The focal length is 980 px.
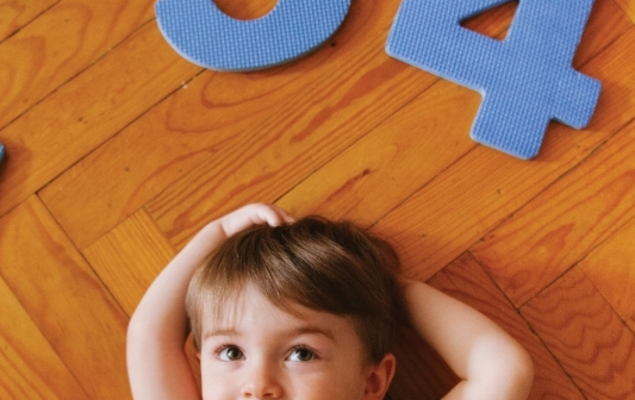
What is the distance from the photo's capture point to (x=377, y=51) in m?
1.03

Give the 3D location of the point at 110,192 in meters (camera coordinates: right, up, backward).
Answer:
(-0.21, 0.01, -1.00)

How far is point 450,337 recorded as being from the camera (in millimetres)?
895

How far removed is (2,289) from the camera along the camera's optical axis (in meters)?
0.98

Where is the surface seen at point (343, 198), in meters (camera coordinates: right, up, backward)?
(0.03, 0.00, -0.99)

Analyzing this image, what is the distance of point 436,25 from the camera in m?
1.02

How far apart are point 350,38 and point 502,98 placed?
0.17m

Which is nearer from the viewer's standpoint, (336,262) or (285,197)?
(336,262)

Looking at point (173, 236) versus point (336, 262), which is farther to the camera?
point (173, 236)

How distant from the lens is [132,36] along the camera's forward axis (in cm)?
103

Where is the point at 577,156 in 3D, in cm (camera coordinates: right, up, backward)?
(26, 4, -101)

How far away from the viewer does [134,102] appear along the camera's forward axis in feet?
3.34

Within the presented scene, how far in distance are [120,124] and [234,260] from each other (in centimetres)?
25

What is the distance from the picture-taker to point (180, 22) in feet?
3.34

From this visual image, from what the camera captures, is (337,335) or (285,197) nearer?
(337,335)

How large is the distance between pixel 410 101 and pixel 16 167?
413 millimetres

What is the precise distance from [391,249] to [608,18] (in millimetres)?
339

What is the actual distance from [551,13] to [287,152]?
0.30 meters

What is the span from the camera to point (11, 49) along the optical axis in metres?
1.03

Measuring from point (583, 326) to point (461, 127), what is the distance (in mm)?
231

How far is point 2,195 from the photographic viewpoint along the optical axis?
3.29 ft
